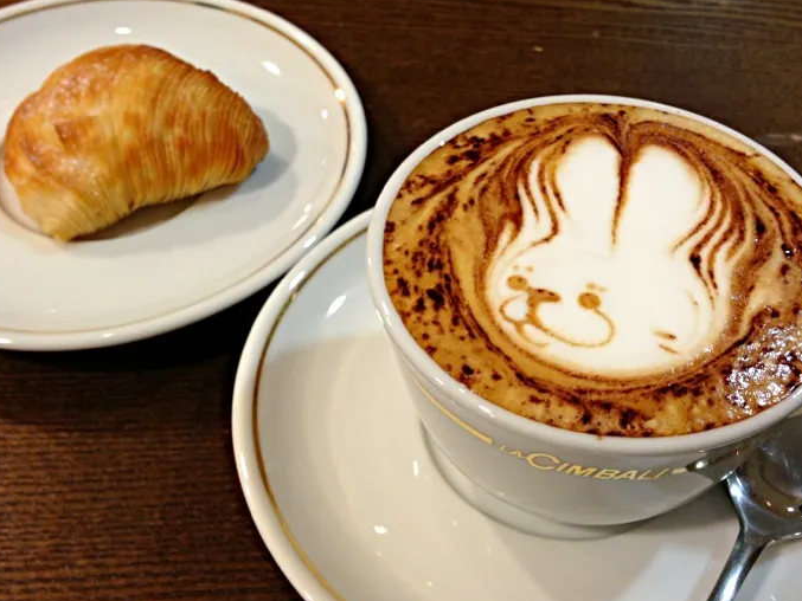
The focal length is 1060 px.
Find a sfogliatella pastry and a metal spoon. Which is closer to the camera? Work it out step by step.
Sfogliatella pastry: pixel (126, 140), depth ≈ 29.9 cm
Metal spoon: pixel (782, 510), depth ≈ 22.0 cm
Depths: 22.0 < 29.9
Closer: metal spoon
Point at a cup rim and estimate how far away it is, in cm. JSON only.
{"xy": [562, 434], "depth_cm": 18.6}
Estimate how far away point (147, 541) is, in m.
0.229
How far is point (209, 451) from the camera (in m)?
0.247
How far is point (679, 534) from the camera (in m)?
0.222
